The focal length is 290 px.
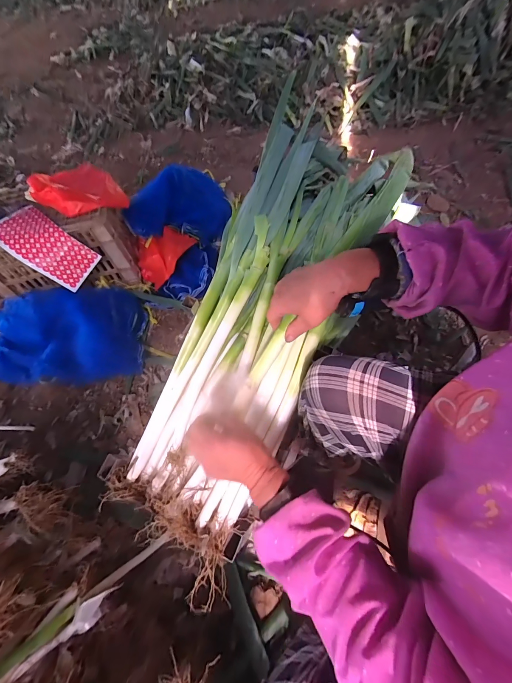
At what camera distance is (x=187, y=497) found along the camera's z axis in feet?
1.630

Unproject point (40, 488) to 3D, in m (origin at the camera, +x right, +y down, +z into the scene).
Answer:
(-0.436, 0.296, 0.594)

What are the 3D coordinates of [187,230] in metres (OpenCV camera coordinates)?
(-0.271, -0.441, 1.163)

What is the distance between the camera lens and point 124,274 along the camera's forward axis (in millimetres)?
1103

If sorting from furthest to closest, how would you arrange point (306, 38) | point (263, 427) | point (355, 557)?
1. point (306, 38)
2. point (263, 427)
3. point (355, 557)

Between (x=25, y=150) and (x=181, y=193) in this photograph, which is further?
(x=25, y=150)

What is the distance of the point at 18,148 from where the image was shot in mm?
1836

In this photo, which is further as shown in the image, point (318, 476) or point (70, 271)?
point (70, 271)

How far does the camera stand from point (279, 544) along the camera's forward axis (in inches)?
12.61

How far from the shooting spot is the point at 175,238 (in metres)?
1.096

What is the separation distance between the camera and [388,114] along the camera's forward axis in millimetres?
1599

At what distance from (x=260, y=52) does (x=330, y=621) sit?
2.758m

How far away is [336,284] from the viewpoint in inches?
13.38

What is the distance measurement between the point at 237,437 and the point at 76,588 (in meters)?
0.480

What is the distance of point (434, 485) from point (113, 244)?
1.079m

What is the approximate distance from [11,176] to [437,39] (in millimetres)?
2546

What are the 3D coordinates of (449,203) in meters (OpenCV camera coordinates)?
(0.833, -0.593, 1.267)

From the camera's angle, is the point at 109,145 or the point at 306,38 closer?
the point at 109,145

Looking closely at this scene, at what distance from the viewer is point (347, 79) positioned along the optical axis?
5.557 feet

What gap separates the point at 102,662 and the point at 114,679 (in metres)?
0.041

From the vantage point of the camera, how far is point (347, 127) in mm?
1615

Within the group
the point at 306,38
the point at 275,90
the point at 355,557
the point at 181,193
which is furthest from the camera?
the point at 306,38

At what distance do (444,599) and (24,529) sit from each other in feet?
2.287
